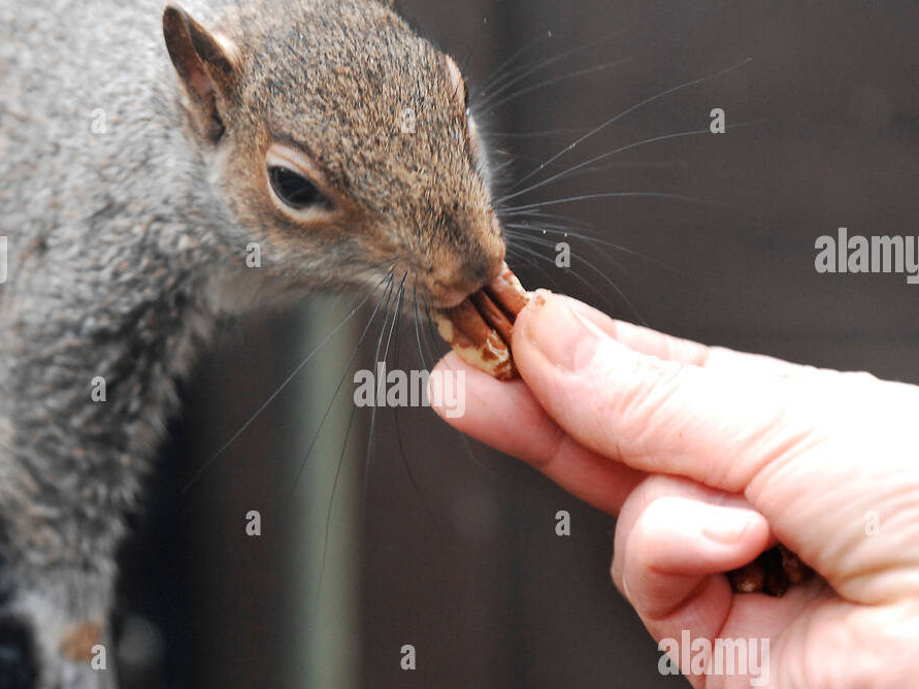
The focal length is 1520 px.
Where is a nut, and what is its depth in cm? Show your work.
Pixel: (485, 324)
Endpoints: (470, 364), (507, 268)
Size in pixels = sqrt((507 - 470)**2 + (364 - 268)**2) = 103 px
Real size ~ 2.1 cm
Distance = focal length * real size / size in pixels = 1520 * 2.1 / 103 = 31.0 cm
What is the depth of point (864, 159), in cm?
40.6
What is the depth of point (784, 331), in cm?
42.5
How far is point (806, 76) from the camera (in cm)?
39.9
